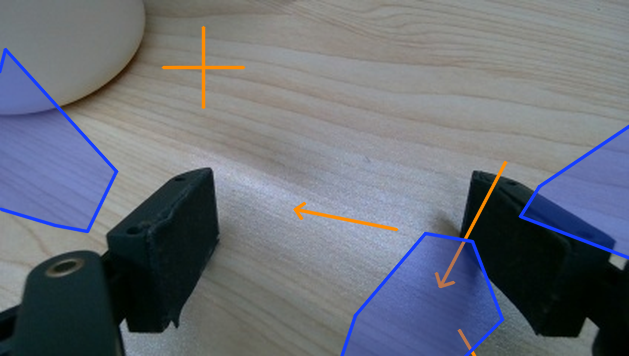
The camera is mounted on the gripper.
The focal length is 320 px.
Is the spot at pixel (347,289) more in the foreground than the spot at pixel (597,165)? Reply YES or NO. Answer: YES.
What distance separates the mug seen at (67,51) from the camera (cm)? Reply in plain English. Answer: Depth: 11.2 cm.
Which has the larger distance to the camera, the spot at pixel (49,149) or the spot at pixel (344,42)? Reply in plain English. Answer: The spot at pixel (344,42) is more distant.
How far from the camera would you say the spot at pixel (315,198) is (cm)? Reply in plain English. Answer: Close to 11.0 cm.
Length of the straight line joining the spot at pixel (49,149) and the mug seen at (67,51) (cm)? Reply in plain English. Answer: The distance is about 3.6 cm.
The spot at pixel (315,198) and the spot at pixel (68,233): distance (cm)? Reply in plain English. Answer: Best guess: 8.1 cm.
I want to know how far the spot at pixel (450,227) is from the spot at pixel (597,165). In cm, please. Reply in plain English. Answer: Around 6.5 cm.
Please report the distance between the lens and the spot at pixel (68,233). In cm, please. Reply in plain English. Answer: The spot at pixel (68,233) sits about 10.3 cm away.
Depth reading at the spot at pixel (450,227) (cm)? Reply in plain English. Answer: Around 10.6 cm.
